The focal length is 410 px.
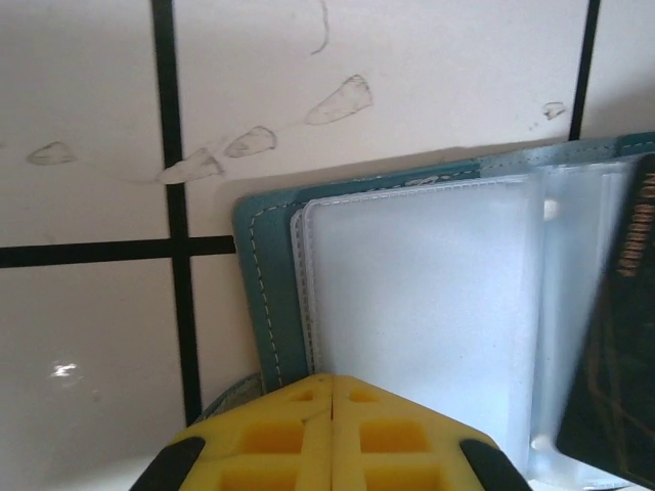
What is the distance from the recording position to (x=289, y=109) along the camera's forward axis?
8.3 centimetres

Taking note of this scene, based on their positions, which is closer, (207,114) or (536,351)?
(207,114)

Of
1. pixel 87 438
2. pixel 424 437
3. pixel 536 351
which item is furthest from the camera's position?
pixel 536 351

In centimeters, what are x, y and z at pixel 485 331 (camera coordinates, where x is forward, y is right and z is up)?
(10.4, 4.1, -2.2)

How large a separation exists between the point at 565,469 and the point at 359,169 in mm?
110

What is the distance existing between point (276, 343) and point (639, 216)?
9.1 cm

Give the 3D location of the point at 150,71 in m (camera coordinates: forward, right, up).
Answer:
(0.074, -0.032, 0.033)

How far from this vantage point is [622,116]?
0.11 meters

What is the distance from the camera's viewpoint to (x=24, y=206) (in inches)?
2.88

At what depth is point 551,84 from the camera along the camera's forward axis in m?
0.10

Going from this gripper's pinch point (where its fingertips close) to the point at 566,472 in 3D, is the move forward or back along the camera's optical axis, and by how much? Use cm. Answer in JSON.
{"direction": "forward", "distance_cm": 2.7}

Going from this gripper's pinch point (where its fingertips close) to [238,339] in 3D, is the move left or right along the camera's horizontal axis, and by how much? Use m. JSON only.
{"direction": "left", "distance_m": 0.021}

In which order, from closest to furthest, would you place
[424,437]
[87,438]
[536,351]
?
[424,437], [87,438], [536,351]

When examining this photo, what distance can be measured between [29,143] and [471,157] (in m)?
0.09

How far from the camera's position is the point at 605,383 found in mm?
106

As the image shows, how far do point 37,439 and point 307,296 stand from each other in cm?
6.4

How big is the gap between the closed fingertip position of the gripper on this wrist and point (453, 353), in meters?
0.03

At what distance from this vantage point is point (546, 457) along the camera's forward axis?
0.12 meters

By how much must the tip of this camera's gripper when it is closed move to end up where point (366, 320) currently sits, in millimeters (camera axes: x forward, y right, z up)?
(0, 8, 17)

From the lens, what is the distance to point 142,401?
88mm

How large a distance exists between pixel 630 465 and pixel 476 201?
0.08m

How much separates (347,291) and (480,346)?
0.133ft

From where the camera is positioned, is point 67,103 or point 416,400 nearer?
point 67,103

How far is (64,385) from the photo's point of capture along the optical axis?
83mm

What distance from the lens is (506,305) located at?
103 millimetres

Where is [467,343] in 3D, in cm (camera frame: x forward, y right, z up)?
(10.3, 3.6, -2.4)
